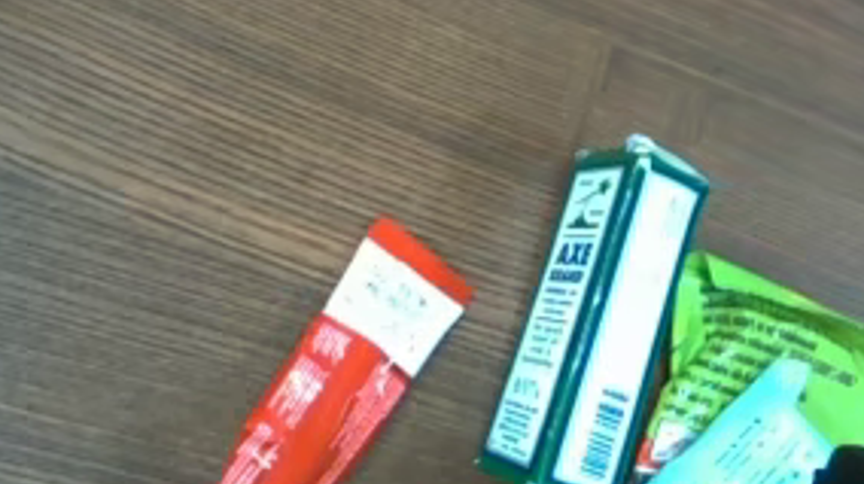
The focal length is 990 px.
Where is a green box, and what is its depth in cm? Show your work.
Location: (573, 412)
Opposite edges: (532, 303), (668, 347)
Span in pixels = √((668 − 532)² + (347 − 303)²) = 143 px
True span ≈ 3.7 cm
Depth = focal length × true span / span in pixels = 990 × 3.7 / 143 = 25.6 cm
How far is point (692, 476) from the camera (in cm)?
25.4
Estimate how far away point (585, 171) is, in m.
0.28
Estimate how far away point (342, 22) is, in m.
0.28
